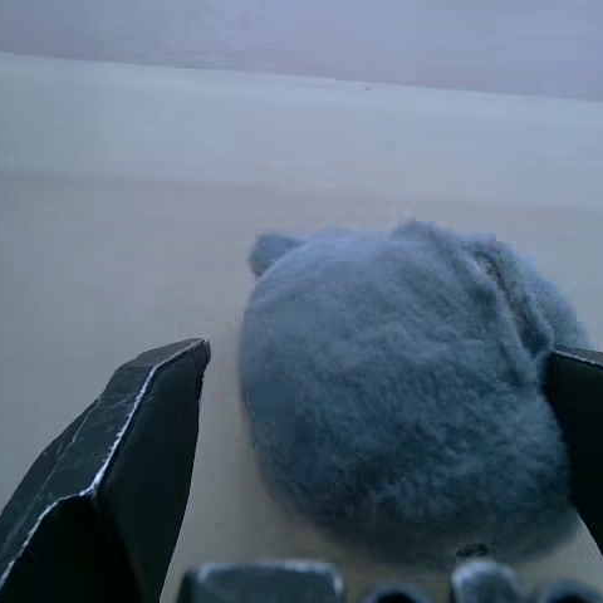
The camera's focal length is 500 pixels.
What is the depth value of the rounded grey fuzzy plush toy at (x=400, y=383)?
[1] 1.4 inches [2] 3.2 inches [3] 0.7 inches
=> [2]
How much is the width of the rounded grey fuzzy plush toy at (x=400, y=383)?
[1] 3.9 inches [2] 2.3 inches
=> [2]
